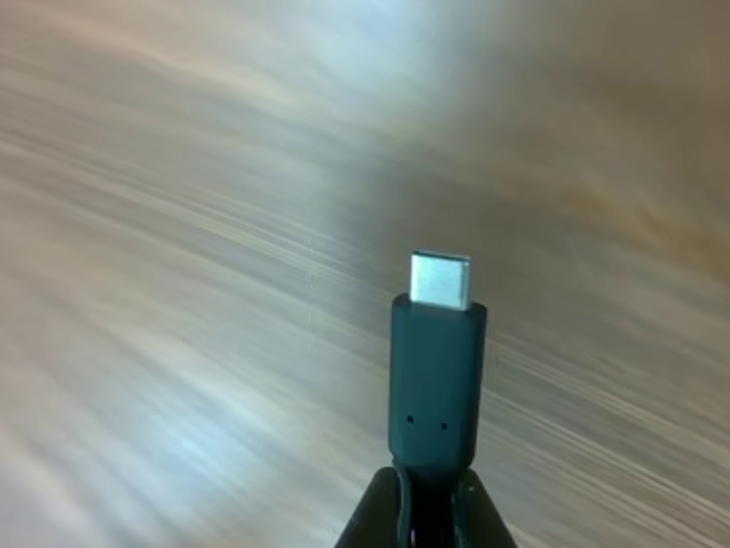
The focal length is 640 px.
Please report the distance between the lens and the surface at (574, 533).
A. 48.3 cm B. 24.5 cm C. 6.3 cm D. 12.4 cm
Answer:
B
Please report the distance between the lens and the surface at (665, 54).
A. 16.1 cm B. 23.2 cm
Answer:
B
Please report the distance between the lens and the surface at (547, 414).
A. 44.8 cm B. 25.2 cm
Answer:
B
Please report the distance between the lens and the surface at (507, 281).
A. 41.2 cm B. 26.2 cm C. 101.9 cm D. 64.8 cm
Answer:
B
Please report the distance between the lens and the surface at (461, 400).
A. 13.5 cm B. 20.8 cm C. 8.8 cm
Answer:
C
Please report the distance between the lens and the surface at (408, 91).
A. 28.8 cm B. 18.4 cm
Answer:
A
